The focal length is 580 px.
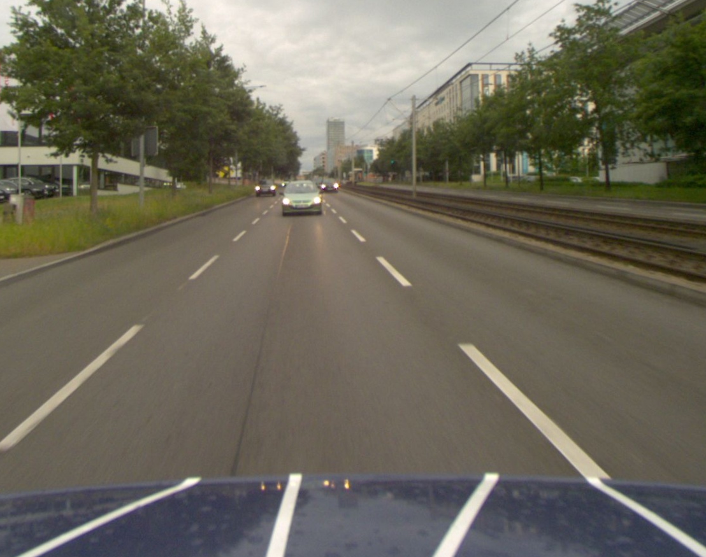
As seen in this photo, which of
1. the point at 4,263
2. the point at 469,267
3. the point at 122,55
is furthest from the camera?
the point at 122,55

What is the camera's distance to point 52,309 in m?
7.81

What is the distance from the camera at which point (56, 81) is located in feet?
50.1

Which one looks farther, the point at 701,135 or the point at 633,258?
the point at 701,135

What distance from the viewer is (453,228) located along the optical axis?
17328 millimetres

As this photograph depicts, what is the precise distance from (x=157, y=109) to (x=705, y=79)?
2989cm

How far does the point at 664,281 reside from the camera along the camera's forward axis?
953cm

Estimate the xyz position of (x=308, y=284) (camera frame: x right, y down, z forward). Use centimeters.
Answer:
(-75, 7, 928)

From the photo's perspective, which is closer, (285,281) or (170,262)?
(285,281)

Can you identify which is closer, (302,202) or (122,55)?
(122,55)

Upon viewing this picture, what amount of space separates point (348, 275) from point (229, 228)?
1084 cm

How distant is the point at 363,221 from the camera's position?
2112cm

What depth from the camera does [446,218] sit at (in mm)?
21988

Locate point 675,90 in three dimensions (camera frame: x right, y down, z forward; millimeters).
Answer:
(16197, -9677, 30124)

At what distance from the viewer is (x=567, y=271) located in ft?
32.8

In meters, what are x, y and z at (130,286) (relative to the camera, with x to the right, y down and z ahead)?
(-3.71, 0.13, 9.39)

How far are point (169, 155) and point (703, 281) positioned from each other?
2679 centimetres

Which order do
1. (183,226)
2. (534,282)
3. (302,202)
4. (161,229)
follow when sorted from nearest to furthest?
(534,282) → (161,229) → (183,226) → (302,202)

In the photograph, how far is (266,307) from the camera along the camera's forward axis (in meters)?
7.83

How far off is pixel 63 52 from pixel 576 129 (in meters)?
38.0

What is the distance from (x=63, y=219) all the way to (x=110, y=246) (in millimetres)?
2907

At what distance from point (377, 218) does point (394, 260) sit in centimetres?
1066

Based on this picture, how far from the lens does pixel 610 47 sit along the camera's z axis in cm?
4139
